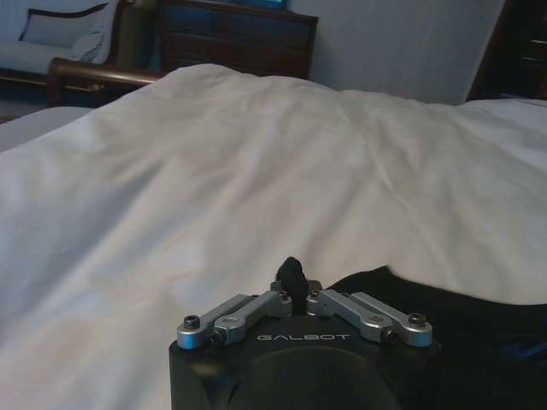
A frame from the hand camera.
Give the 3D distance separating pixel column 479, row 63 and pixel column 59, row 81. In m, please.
Approx. 3.282 m.
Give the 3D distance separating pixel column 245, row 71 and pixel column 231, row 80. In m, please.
Approx. 1.650 m.
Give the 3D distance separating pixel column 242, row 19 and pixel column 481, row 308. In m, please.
Approx. 2.610 m.
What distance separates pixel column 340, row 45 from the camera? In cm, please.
Approx. 294.0 cm.
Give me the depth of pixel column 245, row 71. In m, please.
Approx. 2.545 m.
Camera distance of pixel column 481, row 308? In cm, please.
Approx. 25.7 cm.
